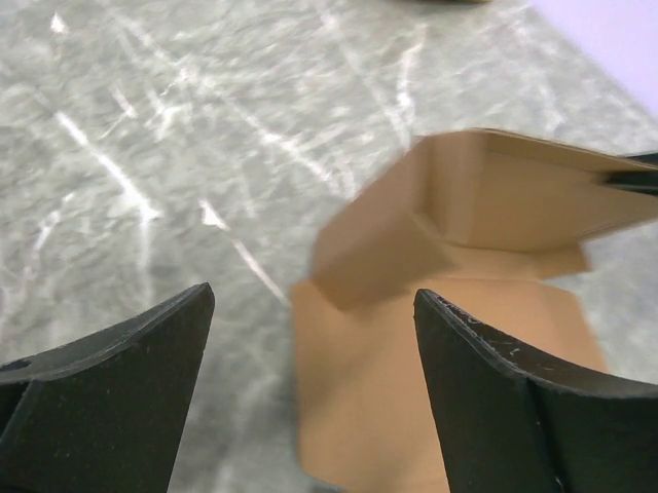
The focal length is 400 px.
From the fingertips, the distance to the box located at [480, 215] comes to 0.149m.
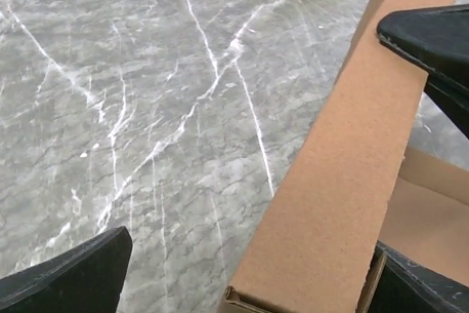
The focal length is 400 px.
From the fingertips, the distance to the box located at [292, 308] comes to 0.056m.
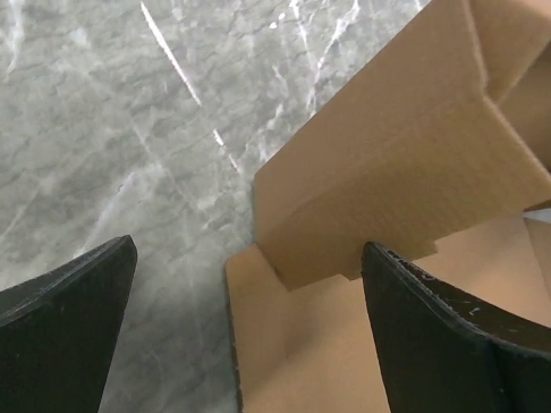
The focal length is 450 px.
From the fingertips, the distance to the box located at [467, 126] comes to 0.078m.
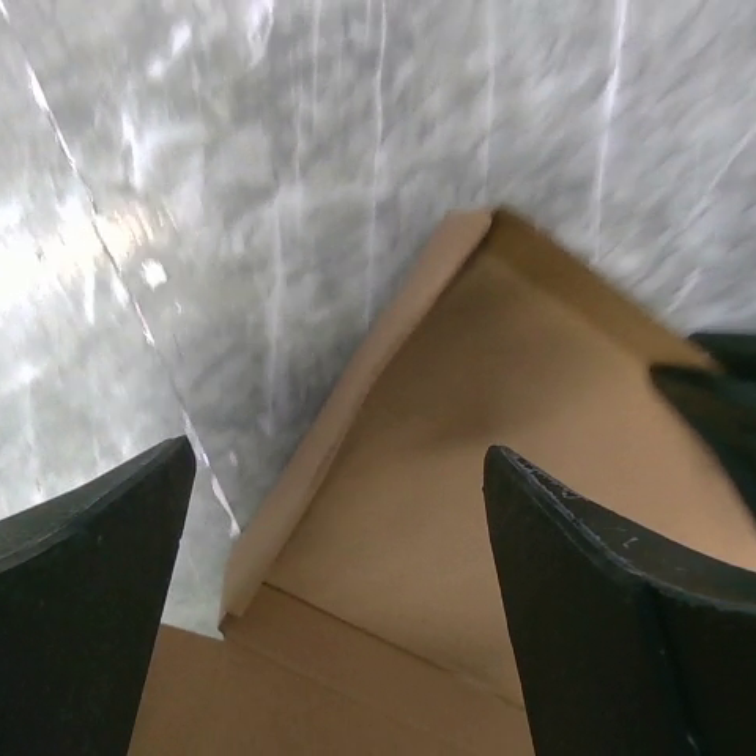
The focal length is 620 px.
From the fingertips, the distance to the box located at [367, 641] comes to 0.099m.
